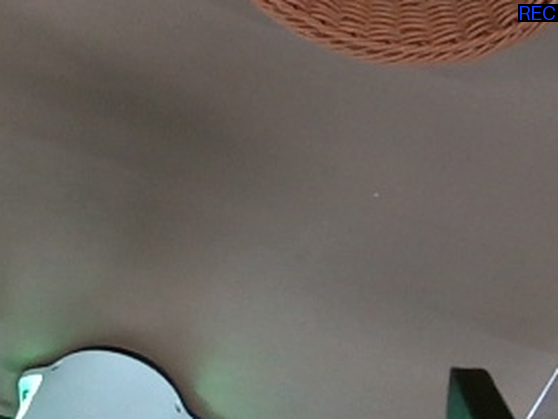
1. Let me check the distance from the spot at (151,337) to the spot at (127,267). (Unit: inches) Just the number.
3.2
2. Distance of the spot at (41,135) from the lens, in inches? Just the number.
25.3
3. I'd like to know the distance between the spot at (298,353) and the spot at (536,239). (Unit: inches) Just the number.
9.4
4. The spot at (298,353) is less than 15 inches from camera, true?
No.
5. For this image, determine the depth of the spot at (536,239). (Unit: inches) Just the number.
24.6
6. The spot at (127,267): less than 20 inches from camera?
No.
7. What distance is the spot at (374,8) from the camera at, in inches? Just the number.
20.4
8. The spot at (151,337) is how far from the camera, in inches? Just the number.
29.2
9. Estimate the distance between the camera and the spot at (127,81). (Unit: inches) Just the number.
23.9
